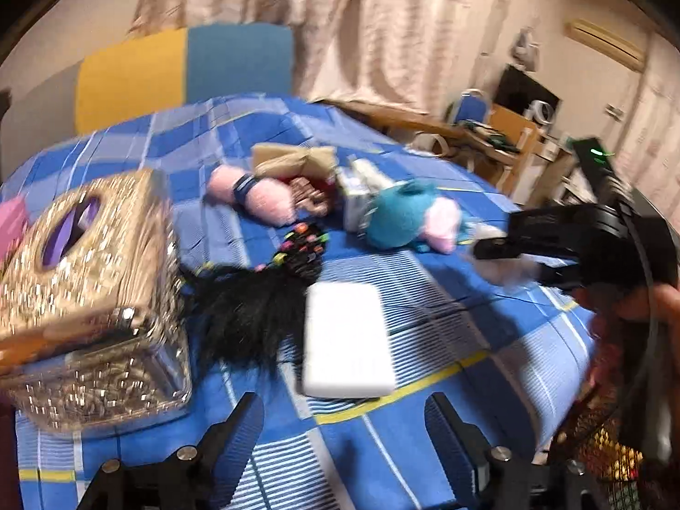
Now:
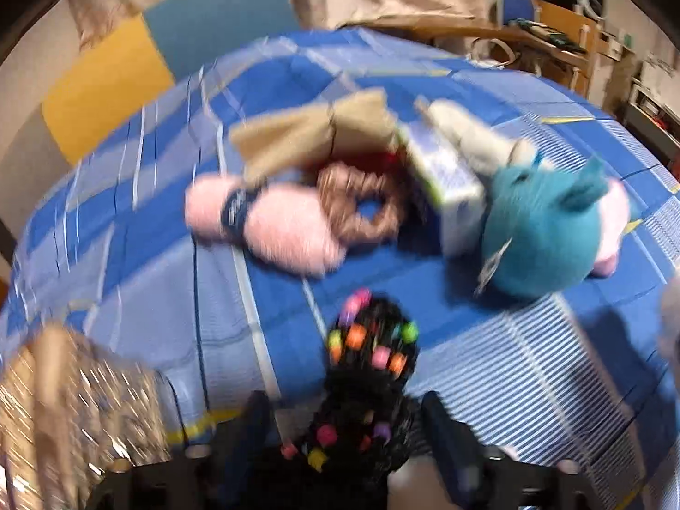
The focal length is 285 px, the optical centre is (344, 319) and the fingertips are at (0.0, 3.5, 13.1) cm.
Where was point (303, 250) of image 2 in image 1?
[277, 209]
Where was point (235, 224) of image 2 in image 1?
[242, 191]
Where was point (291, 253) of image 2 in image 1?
[270, 210]
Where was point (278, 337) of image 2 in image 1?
[252, 245]
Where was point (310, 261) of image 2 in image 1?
[279, 215]
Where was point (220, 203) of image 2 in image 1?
[235, 178]
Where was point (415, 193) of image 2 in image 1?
[337, 202]
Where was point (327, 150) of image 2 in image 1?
[298, 170]
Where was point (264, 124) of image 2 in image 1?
[270, 147]
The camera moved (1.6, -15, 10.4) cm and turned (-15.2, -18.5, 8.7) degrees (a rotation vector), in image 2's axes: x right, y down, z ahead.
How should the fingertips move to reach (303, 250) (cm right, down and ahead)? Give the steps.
Same point in image 1: (277, 209)
Lens distortion: too large to triangulate
Estimated depth ~ 16.0 cm
Right of the camera = (x - centre x) * depth / focal length = (303 - 344) * 16.0 / 285 = -2.3 cm
Down from the camera = (y - centre y) * depth / focal length = (250 - 319) * 16.0 / 285 = -3.9 cm
Offset = (right, down, depth) - fingertips = (-2.3, -3.9, 16.0) - (0.0, 3.5, 13.1) = (-2.3, -7.4, 2.9) cm
Would closing now pinch that exact spot? no
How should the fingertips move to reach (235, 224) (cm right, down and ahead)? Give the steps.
Same point in image 1: (242, 191)
Lens distortion: too large to triangulate
Estimated depth ~ 16.7 cm
Right of the camera ~ -7.0 cm
Down from the camera ~ -6.1 cm
Offset = (right, down, depth) - fingertips = (-7.0, -6.1, 16.7) - (0.0, 3.5, 13.1) = (-7.0, -9.6, 3.6) cm
Would closing now pinch that exact spot? no
